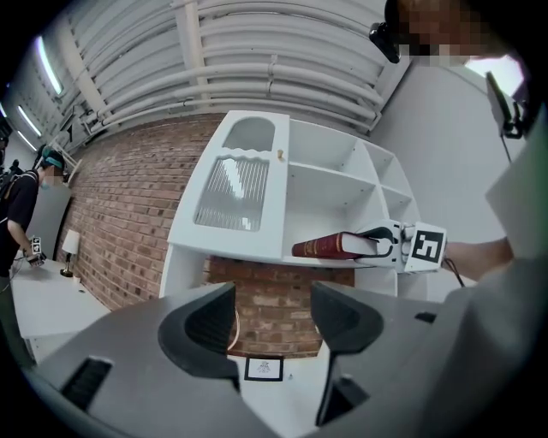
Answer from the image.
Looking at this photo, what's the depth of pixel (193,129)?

91.2 cm

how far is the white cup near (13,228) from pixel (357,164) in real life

Not in the image

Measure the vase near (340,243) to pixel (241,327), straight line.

No vase visible

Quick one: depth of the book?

26.0 cm

